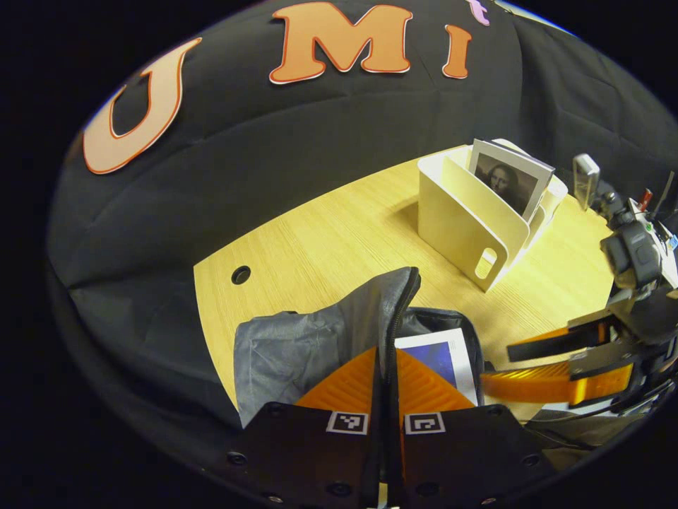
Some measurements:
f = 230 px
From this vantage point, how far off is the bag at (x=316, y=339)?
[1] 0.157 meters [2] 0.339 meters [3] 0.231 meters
[2] 0.339 meters
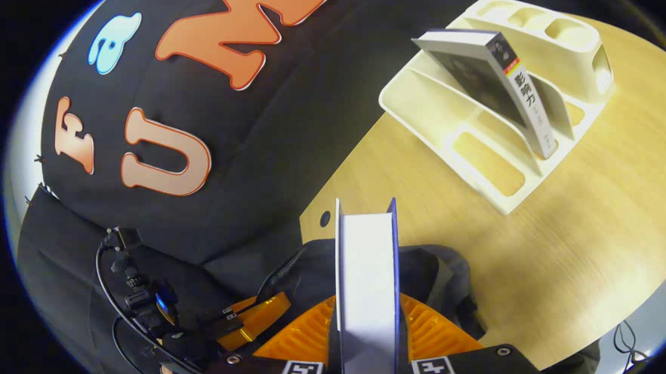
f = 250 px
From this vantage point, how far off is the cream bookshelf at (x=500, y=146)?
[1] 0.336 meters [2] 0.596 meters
[1] 0.336 meters
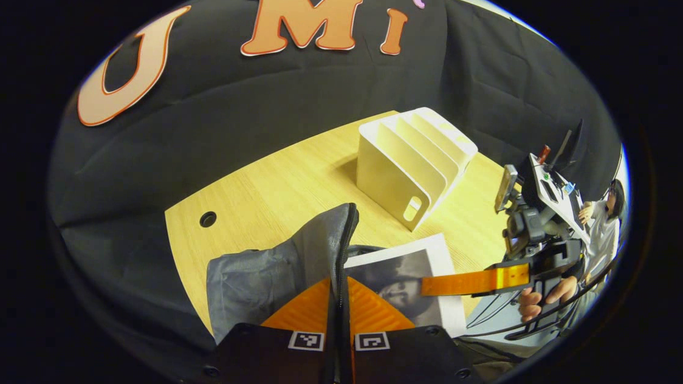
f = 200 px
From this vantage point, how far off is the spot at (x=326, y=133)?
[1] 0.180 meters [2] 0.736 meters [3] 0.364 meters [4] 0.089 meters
[2] 0.736 meters
